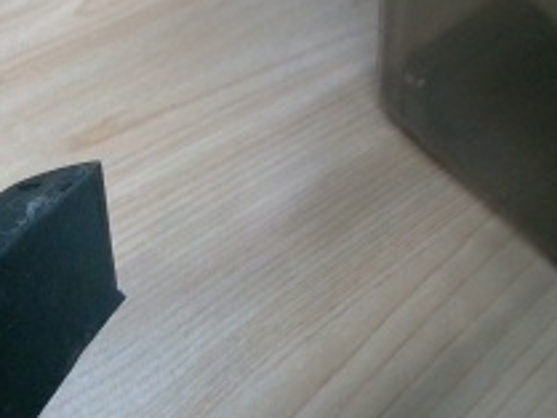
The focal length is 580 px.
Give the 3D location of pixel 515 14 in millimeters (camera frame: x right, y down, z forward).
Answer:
(48, -39, 111)

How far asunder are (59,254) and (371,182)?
0.110 meters

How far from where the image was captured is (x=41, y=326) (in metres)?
0.080

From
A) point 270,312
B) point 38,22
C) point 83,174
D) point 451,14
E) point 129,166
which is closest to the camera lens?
point 83,174

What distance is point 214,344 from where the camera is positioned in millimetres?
150

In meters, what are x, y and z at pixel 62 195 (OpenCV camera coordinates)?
(-0.029, -0.002, 0.083)

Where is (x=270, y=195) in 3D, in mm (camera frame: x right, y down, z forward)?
(-2, -4, 173)

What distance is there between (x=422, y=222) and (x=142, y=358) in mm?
84

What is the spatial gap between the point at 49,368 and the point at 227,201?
9.5 centimetres

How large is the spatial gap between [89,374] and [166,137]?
0.242 feet

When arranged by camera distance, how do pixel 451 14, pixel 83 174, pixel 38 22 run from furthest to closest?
pixel 38 22 > pixel 451 14 > pixel 83 174

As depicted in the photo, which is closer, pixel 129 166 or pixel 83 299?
pixel 83 299

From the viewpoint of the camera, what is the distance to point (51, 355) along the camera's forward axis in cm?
8.2

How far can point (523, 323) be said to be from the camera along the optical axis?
151 mm

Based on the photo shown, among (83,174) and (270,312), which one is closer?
(83,174)

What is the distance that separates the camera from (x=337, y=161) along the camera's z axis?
0.590ft

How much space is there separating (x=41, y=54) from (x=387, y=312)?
5.76 inches

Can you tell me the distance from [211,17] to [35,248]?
0.158 metres

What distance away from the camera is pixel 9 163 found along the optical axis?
181 millimetres

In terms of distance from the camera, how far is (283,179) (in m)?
0.176

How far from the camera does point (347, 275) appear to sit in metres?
0.159

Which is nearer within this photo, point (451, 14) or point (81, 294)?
point (81, 294)

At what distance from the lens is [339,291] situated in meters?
0.157
